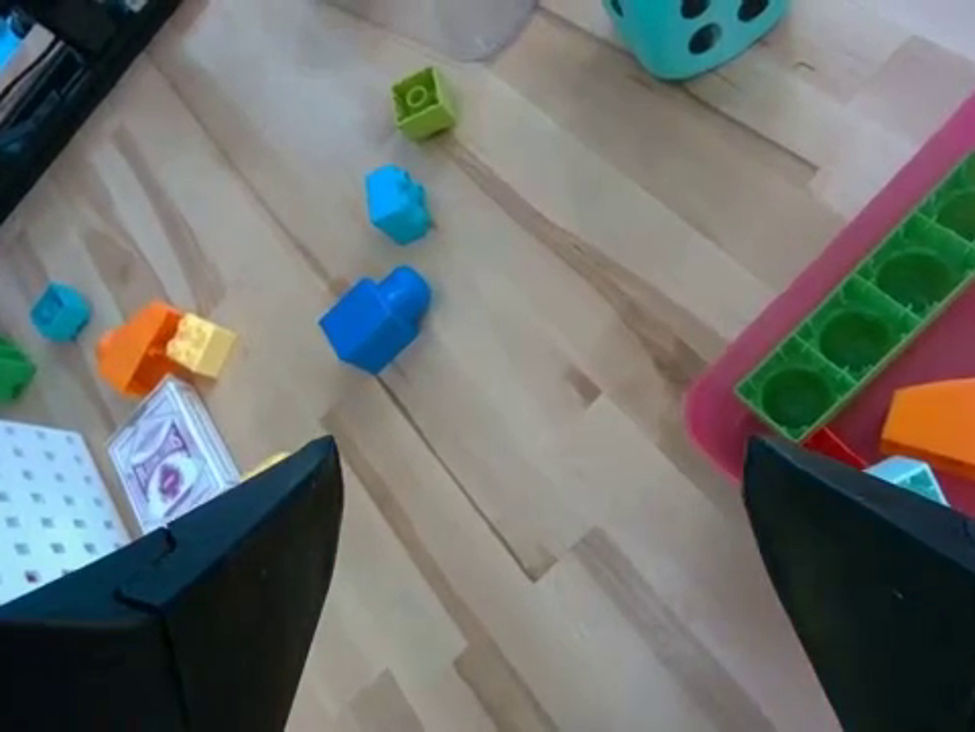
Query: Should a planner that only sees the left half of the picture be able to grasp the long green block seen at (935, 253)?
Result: no
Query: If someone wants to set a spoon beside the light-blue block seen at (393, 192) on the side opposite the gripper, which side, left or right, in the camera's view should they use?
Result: left
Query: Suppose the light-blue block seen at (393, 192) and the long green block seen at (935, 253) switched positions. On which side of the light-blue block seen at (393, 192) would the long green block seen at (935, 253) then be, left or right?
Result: left
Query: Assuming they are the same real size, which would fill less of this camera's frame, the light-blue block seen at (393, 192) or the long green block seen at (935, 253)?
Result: the light-blue block
